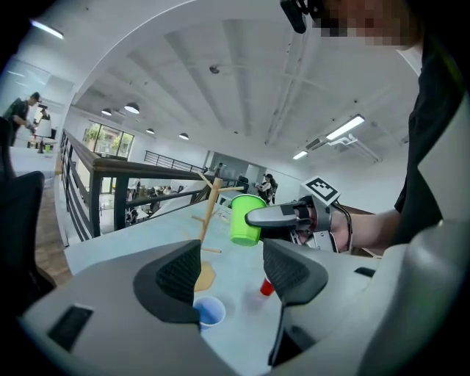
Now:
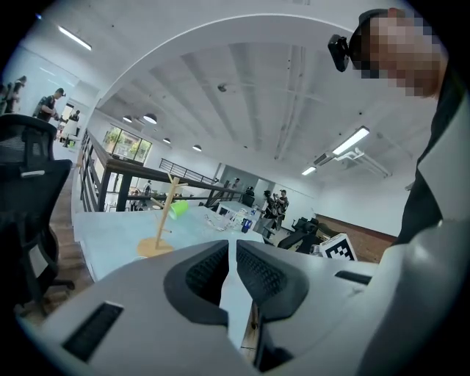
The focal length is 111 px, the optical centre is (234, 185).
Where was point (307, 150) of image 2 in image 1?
[298, 134]
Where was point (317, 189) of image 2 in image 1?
[307, 172]
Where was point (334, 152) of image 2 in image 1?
[327, 137]
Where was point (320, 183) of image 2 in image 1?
[310, 167]
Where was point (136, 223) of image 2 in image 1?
[152, 241]
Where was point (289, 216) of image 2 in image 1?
[281, 199]
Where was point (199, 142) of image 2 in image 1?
[185, 129]
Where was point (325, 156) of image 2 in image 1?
[318, 141]
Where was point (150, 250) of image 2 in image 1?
hidden
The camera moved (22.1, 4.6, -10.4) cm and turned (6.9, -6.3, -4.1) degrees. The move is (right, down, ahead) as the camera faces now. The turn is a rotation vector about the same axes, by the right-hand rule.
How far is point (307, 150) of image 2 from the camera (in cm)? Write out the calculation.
Same point in image 1: (298, 134)
Lens distortion: too large to triangulate
Depth ≈ 393.9 cm
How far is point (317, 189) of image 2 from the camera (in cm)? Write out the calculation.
Same point in image 1: (307, 172)
Lens distortion: too large to triangulate
Depth ≈ 502.6 cm
